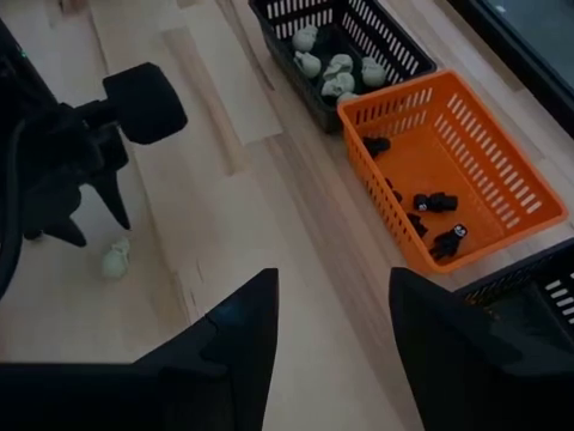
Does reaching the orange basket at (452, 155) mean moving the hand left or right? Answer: right
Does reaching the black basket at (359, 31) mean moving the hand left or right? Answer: right
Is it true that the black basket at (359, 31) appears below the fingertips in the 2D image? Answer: no
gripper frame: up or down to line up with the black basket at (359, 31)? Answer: up
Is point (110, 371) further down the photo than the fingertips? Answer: yes
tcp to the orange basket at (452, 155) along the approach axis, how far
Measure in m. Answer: 0.254 meters
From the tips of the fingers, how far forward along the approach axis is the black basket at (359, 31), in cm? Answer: 35.0 centimeters
